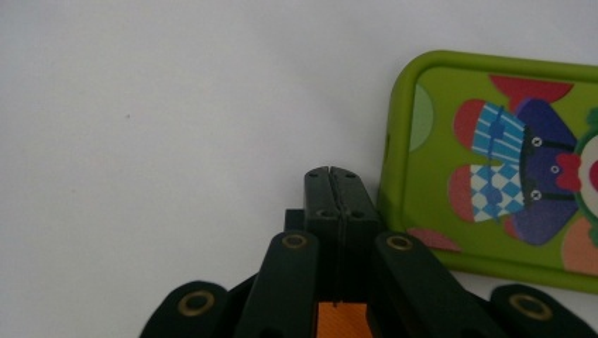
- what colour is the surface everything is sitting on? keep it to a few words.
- white or light grey
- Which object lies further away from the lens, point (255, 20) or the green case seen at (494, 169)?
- Point (255, 20)
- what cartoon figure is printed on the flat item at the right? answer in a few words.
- a clown with a bow tie
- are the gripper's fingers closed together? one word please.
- yes
